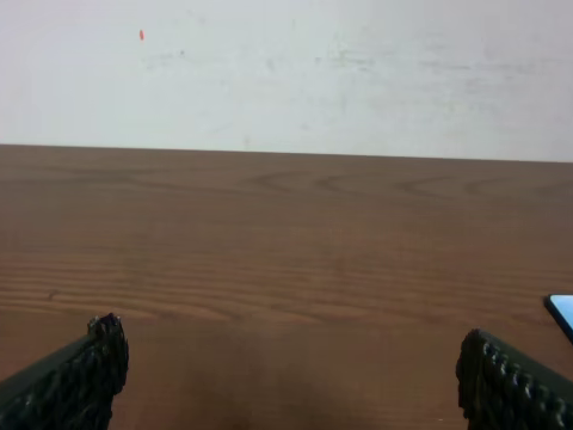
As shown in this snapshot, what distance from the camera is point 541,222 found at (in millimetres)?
456

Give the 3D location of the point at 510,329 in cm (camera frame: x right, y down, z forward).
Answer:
(18.5, 9.4, 31.5)

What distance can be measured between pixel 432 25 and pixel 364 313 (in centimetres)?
40.9

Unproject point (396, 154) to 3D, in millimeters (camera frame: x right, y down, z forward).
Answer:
(175, -95, 611)

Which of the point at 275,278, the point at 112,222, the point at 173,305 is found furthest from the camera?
the point at 112,222

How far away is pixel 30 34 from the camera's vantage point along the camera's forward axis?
535mm

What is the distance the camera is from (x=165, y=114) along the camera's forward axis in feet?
1.925

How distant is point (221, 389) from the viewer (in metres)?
0.265

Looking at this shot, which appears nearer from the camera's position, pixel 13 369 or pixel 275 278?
pixel 13 369

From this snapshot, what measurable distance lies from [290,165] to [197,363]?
35.0 centimetres

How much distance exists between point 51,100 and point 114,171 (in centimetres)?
16.0

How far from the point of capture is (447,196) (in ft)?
1.658

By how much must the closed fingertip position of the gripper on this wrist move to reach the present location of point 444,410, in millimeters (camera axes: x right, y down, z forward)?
(105, 96, 160)

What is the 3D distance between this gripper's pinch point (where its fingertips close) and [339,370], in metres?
0.204

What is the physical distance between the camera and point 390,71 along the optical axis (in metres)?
0.547

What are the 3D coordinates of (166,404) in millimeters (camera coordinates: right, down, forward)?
(-79, 124, 255)

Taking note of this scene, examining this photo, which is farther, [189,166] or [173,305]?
[189,166]

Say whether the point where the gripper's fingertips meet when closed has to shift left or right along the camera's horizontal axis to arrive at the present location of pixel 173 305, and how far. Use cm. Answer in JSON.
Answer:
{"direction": "left", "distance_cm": 9.6}

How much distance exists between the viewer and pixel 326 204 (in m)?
0.479

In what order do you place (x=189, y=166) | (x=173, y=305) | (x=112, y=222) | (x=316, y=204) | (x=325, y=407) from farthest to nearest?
(x=189, y=166), (x=316, y=204), (x=112, y=222), (x=173, y=305), (x=325, y=407)

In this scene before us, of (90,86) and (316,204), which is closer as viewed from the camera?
(316,204)

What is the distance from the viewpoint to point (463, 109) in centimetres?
57.2

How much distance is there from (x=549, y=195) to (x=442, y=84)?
21.2 centimetres

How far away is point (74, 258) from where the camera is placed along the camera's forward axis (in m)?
0.380

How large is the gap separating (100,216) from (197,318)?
20.7cm

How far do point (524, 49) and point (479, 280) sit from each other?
36.3cm

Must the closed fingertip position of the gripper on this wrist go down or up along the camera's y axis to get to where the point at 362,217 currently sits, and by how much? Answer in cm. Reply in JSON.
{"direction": "up", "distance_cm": 3.0}
